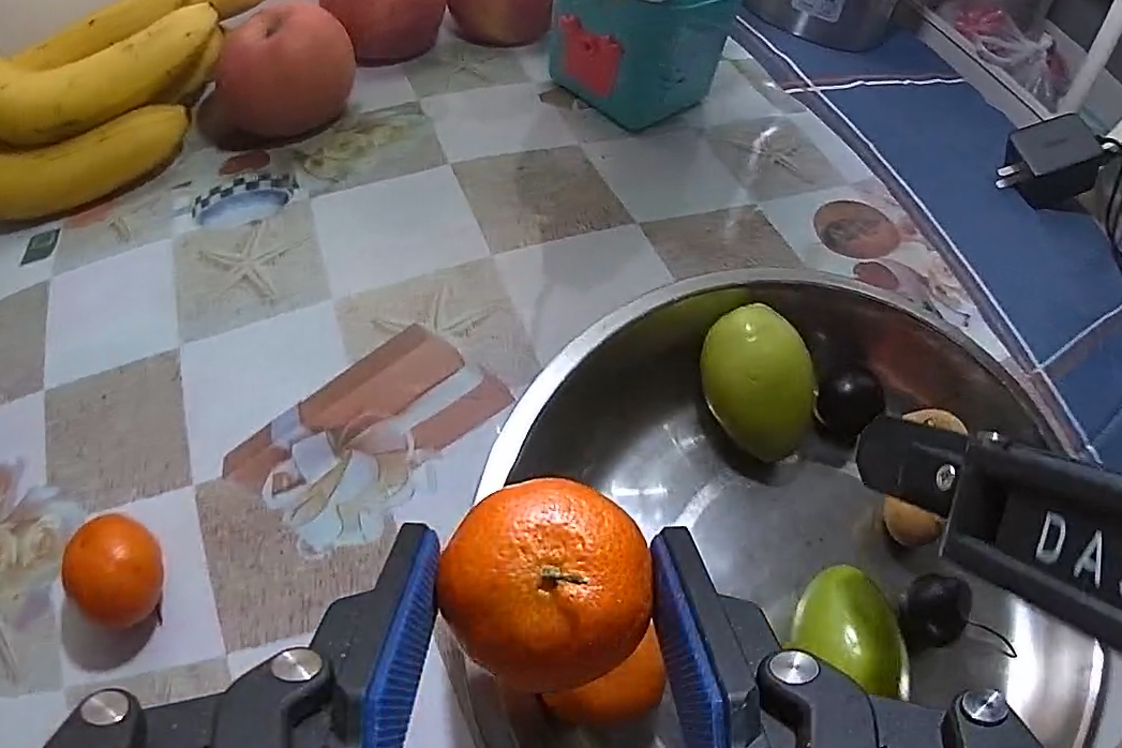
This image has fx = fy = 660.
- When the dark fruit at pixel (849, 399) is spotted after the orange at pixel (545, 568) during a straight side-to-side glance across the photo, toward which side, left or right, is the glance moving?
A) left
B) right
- B)
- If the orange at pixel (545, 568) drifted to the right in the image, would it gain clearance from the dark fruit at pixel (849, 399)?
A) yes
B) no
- B)
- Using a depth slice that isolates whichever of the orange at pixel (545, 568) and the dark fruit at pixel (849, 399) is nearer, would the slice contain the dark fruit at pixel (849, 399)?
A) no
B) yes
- A)
